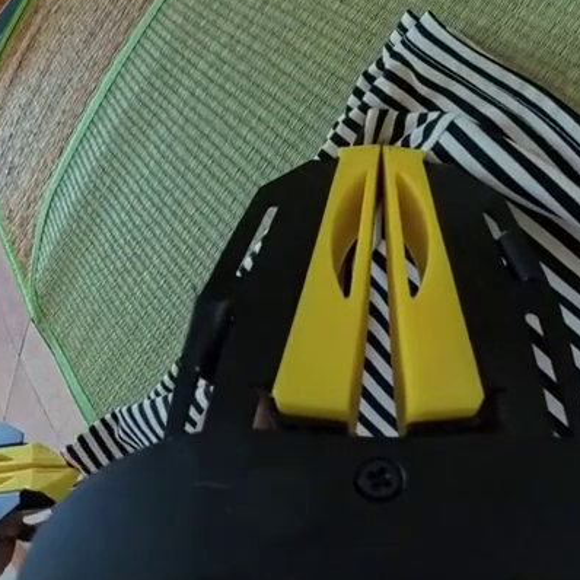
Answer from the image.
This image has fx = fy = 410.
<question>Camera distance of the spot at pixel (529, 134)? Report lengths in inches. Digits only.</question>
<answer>6.7</answer>
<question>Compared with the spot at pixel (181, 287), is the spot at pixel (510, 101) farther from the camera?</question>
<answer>no</answer>
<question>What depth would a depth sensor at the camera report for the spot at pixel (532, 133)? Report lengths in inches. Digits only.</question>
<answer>6.6</answer>
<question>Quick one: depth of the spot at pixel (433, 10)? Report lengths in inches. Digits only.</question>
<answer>7.6</answer>
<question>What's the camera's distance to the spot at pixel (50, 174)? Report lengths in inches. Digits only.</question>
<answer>16.5</answer>
